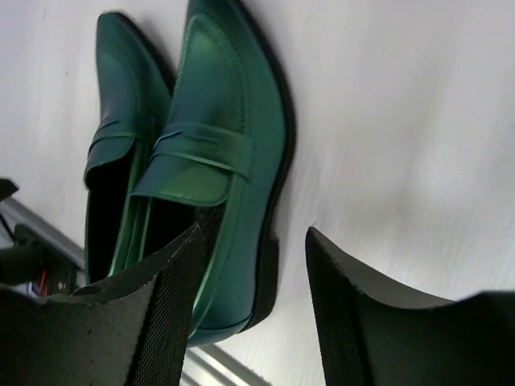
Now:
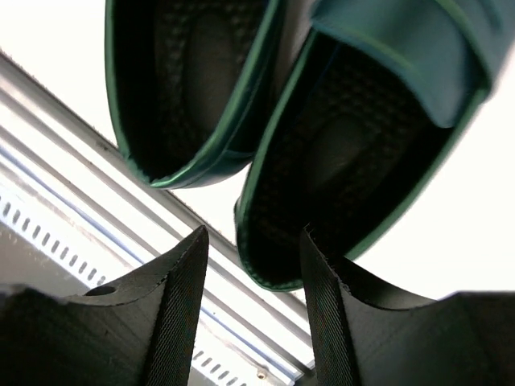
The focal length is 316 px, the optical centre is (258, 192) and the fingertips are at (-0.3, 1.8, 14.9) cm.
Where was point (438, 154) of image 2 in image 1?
[222, 222]
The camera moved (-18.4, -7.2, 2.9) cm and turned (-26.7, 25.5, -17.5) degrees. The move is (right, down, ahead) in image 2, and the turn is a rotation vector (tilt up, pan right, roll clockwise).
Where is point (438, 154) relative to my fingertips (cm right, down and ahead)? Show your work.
Match in image 1: (222, 222)
Lens distortion: small
Without the rotation = (222, 222) rotated by (26.7, -25.5, 17.5) degrees = (66, 17)
Parallax in x = 66 − 438 = -372 px
Pixels from centre = 66 − 258 = -192 px
Depth = (focal length × move right − pixels from centre × move ahead) / parallax = (316 × (-18.4) − (-192) × 2.9) / (-372) = (-5814.4 − (-556.8)) / (-372) = -5257.6 / (-372) = 14.1 cm
Right of the camera = (x − centre x) × depth / focal length = (438 − 258) × 14.1 / 316 = 8.0 cm
Down from the camera = (y − centre y) × depth / focal length = (154 − 192) × 14.1 / 316 = -1.7 cm
From the fingertips = (right, down, depth) − fingertips = (8.0, -1.7, 14.1) − (-0.3, 1.8, 14.9) = (8.3, -3.5, -0.8) cm
Would closing now pinch that exact spot? no
